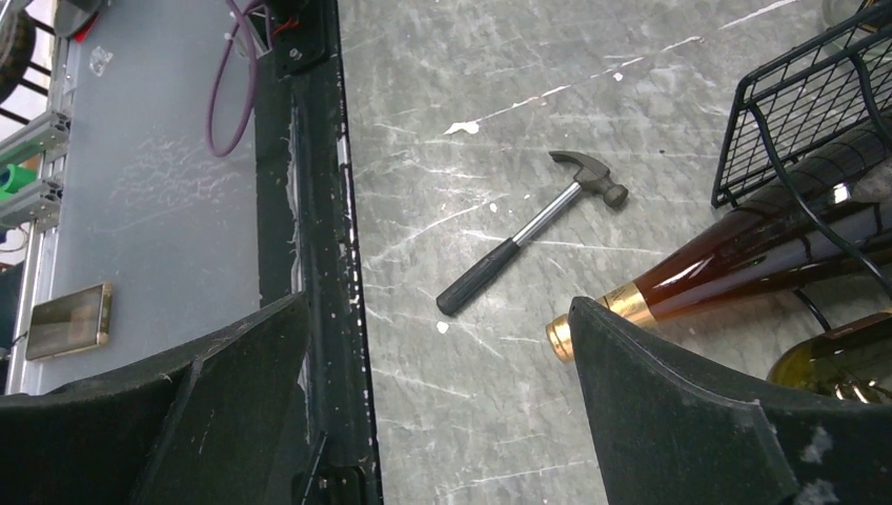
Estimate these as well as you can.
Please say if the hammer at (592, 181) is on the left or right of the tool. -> Right.
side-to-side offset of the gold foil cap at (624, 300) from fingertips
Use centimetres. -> Right: 10.7 centimetres.
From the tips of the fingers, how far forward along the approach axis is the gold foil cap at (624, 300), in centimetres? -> 7.1 centimetres.
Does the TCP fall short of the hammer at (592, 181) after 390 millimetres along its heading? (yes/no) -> No.
